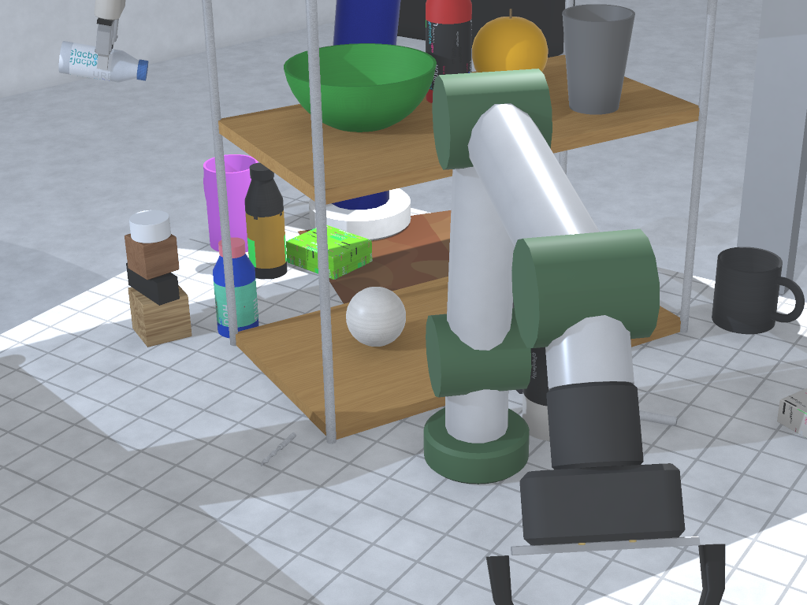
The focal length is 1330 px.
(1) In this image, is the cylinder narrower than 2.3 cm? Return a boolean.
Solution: false
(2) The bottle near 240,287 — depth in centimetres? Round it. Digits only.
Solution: 151
